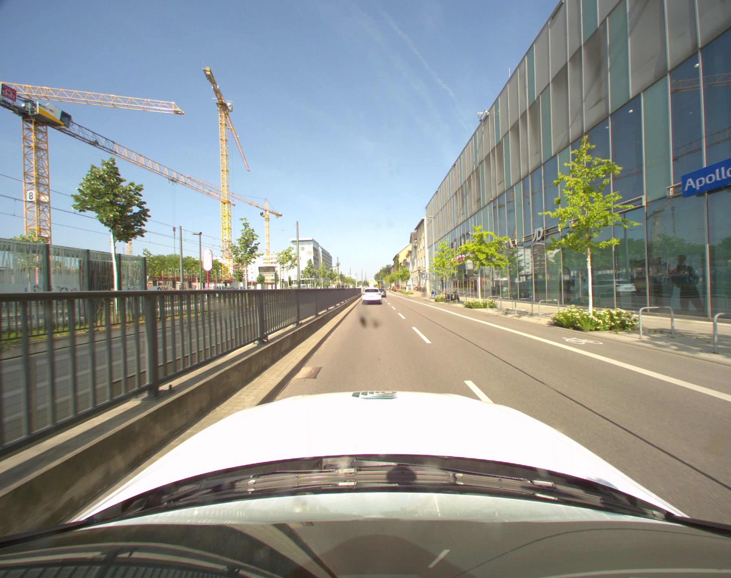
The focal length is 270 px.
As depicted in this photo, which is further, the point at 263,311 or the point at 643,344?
the point at 643,344

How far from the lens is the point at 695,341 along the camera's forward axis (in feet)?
22.3

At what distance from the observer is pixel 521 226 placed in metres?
20.7

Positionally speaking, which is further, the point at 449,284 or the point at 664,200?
the point at 449,284

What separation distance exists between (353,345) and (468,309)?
12961 mm

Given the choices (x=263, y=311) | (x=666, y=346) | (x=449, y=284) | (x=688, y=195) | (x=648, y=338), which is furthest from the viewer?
(x=449, y=284)

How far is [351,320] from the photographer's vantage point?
12689mm

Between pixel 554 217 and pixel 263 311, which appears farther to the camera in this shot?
pixel 554 217

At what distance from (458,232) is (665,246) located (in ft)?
69.7

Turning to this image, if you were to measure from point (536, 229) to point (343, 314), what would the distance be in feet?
46.8

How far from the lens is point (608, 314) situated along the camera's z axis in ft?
29.4

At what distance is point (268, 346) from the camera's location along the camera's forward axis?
194 inches

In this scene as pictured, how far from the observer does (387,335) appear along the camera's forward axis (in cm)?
861

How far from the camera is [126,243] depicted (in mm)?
10416

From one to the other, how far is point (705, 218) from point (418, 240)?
56626 mm

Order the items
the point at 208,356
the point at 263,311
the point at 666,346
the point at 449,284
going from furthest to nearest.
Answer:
the point at 449,284
the point at 666,346
the point at 263,311
the point at 208,356

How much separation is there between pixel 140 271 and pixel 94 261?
76.3 inches

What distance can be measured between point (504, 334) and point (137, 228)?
13463mm

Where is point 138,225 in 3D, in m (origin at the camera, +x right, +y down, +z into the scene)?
(-8.80, -2.32, 10.37)

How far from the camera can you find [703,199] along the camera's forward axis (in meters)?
9.29

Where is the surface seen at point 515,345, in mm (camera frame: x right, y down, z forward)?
(3705, 1449, 6967)

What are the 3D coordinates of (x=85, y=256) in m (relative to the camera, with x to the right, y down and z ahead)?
(-10.31, -1.09, 9.88)

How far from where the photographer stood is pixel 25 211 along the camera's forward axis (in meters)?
38.2
